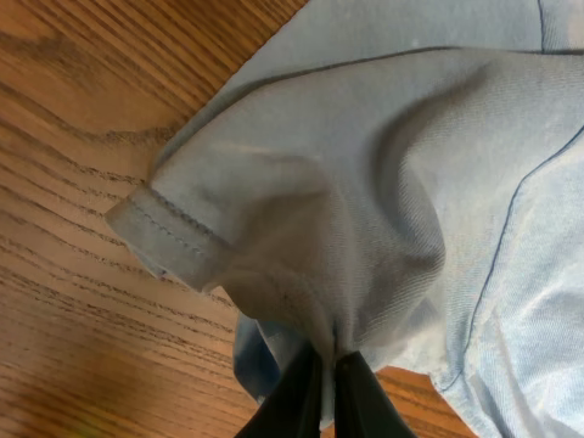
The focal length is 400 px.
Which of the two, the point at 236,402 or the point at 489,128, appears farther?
the point at 236,402

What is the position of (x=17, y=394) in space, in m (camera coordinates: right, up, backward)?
(-0.110, -0.071, -0.169)

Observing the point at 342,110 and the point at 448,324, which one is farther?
the point at 448,324

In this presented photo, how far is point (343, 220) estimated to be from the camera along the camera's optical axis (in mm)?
133

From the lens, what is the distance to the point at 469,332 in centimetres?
16.2

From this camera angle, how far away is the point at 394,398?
0.18 meters

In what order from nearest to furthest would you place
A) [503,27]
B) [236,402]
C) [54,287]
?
[503,27] < [54,287] < [236,402]

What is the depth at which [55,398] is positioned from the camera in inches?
6.72

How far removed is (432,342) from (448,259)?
0.04 m

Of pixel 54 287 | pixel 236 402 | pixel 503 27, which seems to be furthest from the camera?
pixel 236 402

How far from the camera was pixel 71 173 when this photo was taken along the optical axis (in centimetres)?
13.5

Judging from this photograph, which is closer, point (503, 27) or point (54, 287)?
point (503, 27)

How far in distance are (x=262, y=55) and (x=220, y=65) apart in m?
0.01

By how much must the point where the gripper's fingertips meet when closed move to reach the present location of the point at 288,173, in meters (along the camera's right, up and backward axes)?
(-0.010, 0.049, -0.039)

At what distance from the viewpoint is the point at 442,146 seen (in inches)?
5.08

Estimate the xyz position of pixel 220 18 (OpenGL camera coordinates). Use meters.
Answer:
(-0.021, 0.059, -0.118)

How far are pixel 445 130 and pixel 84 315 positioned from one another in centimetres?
14.8

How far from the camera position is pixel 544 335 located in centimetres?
16.7

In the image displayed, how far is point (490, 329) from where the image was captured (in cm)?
16.4

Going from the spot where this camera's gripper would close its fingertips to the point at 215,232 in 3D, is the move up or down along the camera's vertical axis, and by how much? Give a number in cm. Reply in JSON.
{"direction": "up", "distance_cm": 2.9}

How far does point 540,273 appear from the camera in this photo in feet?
0.51

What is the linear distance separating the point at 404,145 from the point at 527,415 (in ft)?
0.51

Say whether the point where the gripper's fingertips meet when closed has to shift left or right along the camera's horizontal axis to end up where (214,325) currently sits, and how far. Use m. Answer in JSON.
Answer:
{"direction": "left", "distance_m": 0.039}

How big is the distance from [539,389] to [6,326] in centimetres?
23.0

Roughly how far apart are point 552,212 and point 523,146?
35 mm

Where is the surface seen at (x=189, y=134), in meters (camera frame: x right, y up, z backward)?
(-0.033, 0.027, -0.131)

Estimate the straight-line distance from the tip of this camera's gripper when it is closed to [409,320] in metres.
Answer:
0.07
